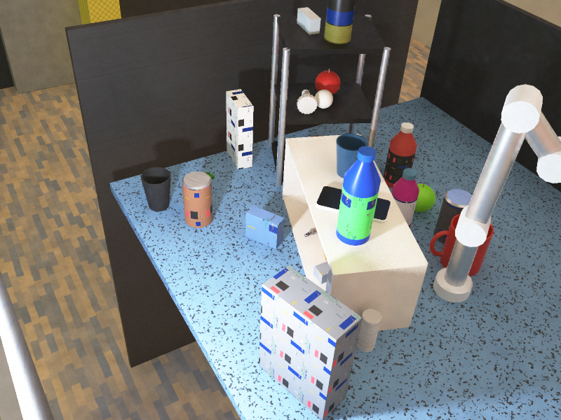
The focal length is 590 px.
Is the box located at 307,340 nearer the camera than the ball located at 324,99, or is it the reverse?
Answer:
the box
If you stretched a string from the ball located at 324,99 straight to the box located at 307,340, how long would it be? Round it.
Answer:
0.7 metres
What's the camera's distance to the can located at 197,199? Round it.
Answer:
1.3 metres
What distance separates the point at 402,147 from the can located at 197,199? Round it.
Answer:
0.5 metres
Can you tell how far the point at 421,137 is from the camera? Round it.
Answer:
1.7 metres
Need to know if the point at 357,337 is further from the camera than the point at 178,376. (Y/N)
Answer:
N
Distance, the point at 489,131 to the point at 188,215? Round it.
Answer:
0.9 metres
